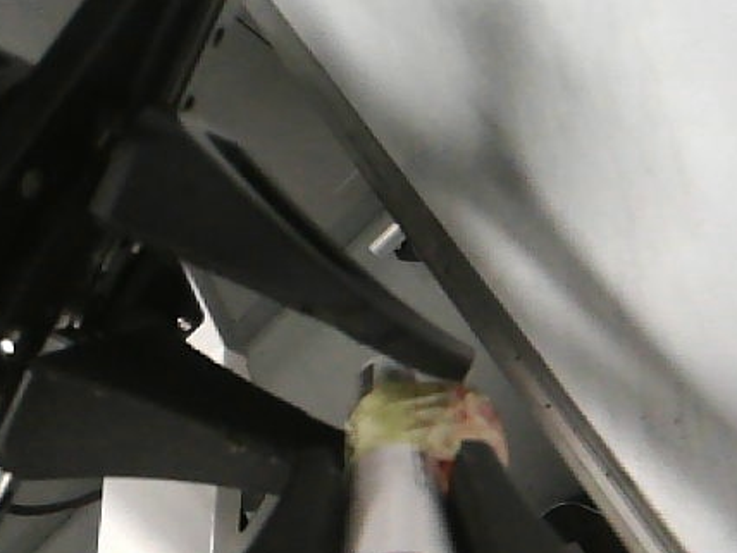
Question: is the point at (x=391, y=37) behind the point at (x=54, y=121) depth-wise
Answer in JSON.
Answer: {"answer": true}

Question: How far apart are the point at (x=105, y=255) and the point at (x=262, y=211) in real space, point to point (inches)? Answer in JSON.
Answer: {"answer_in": 1.7}

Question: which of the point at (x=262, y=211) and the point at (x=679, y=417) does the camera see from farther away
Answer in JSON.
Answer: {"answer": "point at (x=679, y=417)"}

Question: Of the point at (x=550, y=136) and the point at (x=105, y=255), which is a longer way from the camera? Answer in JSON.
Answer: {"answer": "point at (x=550, y=136)"}

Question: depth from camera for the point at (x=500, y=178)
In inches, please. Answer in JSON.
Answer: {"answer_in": 10.1}

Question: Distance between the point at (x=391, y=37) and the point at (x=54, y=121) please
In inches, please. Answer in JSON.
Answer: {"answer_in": 6.9}

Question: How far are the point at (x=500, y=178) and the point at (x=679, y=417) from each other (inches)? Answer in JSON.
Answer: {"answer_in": 3.6}

